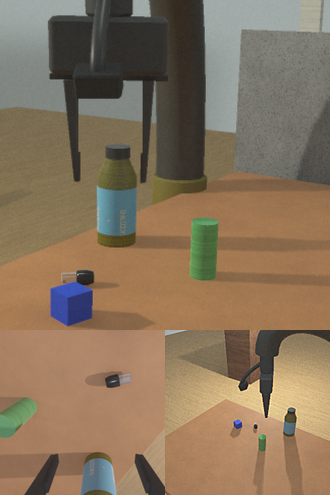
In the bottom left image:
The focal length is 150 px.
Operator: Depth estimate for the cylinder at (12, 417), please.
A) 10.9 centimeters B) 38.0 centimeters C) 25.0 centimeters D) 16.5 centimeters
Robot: D
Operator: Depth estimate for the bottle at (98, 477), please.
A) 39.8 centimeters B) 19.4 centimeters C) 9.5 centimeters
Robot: B
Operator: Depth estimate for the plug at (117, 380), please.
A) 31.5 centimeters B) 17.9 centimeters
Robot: B
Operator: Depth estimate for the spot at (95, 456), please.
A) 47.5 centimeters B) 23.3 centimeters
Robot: B
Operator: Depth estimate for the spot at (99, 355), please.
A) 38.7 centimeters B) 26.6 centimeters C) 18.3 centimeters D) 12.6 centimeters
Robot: C
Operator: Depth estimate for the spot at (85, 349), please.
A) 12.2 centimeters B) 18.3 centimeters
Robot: B
